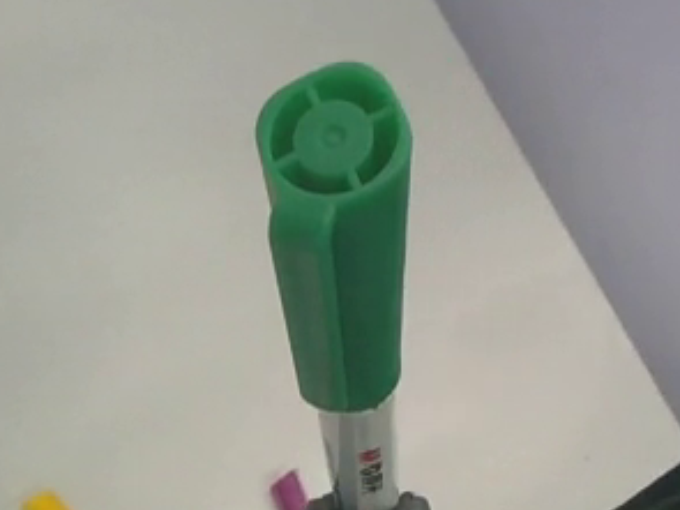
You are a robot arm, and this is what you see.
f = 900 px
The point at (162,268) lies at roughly 44.2 cm from the camera.
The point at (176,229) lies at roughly 46.0 cm from the camera.
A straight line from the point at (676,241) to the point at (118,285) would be 45.5 cm long.
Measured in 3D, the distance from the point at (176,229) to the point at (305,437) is 12.1 cm.
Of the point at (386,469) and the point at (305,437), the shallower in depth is the point at (386,469).
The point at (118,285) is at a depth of 42.1 cm.
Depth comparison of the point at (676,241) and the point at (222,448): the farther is the point at (676,241).
